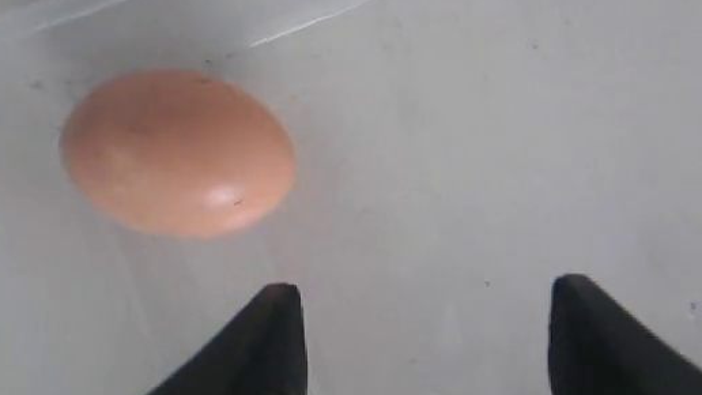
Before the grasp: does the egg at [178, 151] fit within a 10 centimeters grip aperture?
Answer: Yes
